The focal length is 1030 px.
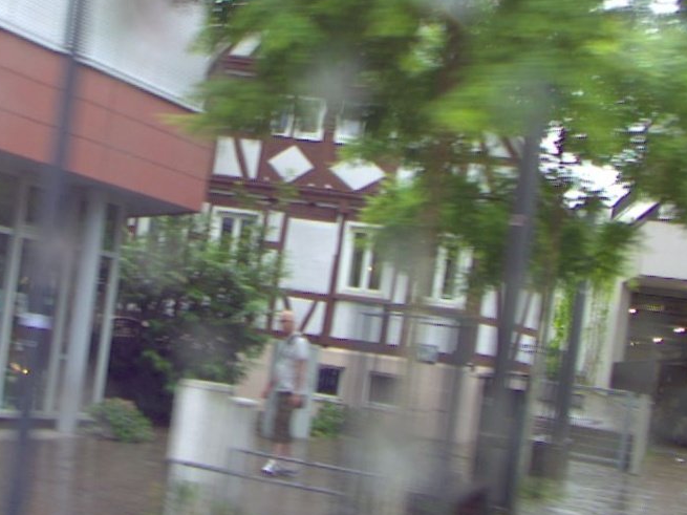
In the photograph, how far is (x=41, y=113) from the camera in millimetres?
11262

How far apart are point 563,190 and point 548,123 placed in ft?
27.6

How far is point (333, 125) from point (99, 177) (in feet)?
16.3

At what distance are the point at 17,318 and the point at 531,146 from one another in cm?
881

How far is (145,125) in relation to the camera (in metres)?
12.8

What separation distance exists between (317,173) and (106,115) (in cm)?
898

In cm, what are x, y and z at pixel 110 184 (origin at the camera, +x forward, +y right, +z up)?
(1232, -279, 88)

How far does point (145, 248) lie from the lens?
712 inches

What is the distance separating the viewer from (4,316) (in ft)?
39.5

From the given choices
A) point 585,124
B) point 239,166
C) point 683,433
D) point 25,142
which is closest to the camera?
point 585,124

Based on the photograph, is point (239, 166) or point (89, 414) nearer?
point (89, 414)

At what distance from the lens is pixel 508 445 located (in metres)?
11.2

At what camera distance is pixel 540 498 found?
13.1 m

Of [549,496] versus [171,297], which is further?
[171,297]

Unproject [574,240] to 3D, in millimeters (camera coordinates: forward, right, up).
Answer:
(15310, 3045, 190)

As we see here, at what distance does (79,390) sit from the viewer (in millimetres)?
12648

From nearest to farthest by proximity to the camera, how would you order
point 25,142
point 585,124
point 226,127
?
point 585,124 < point 226,127 < point 25,142

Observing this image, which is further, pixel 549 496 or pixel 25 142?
pixel 549 496

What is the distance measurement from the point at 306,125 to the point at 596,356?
2806cm

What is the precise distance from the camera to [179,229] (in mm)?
17373

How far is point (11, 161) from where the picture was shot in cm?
1150

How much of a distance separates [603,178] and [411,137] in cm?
641

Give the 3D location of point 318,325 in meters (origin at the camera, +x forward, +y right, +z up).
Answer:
(20.75, -0.53, -1.30)
